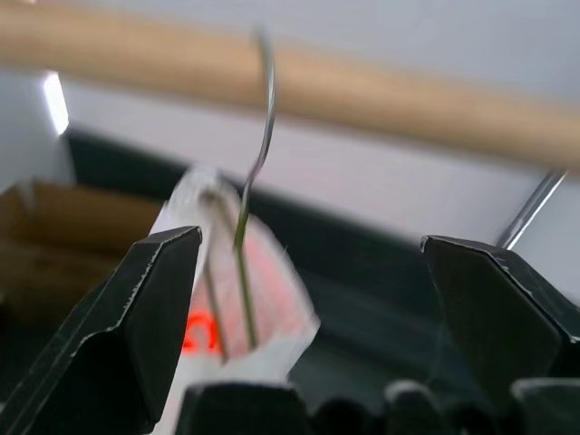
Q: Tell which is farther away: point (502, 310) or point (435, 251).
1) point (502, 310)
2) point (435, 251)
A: 2) point (435, 251)
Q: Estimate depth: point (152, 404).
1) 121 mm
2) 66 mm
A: 2) 66 mm
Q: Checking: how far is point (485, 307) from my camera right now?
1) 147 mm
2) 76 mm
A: 2) 76 mm
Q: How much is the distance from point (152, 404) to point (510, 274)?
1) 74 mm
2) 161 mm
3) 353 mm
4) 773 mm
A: 1) 74 mm
